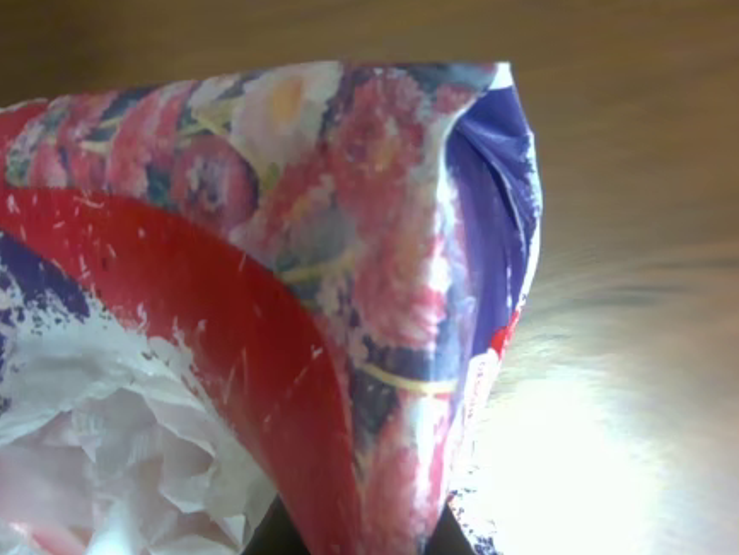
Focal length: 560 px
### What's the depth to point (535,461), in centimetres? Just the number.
24.3

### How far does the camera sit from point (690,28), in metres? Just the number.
0.223

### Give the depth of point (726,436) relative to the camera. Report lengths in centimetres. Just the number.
26.6

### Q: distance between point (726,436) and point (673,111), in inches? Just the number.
6.1

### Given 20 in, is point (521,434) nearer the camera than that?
Yes.

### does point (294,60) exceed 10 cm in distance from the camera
Yes.

